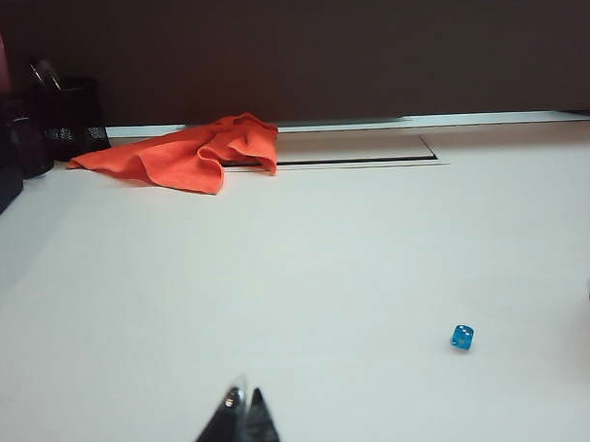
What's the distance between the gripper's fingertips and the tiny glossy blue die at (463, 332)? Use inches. 9.4
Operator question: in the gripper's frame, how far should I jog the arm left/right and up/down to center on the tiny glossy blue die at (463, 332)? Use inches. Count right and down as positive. (4.9, 4.9)
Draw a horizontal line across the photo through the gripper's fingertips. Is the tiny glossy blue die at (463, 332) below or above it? above
